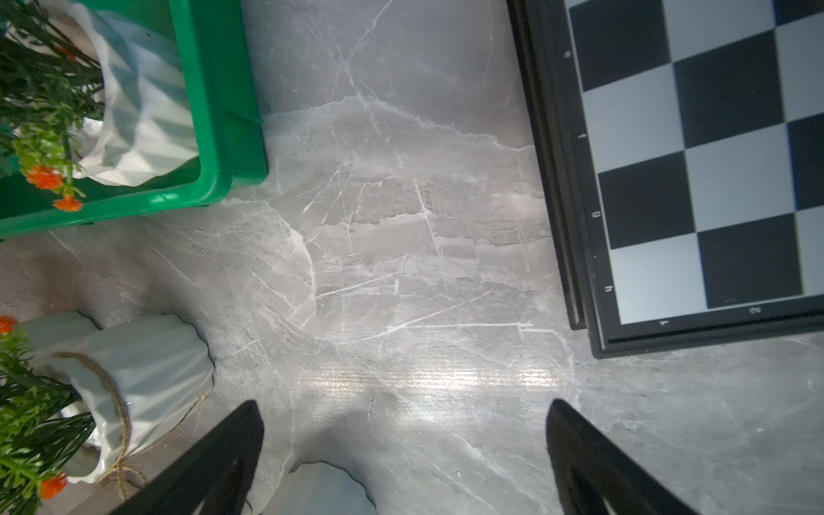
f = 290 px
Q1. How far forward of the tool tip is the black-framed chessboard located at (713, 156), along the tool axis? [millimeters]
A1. around 70 millimeters

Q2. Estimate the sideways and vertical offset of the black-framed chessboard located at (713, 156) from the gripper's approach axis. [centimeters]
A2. right: 13.6 centimeters, then up: 6.7 centimeters

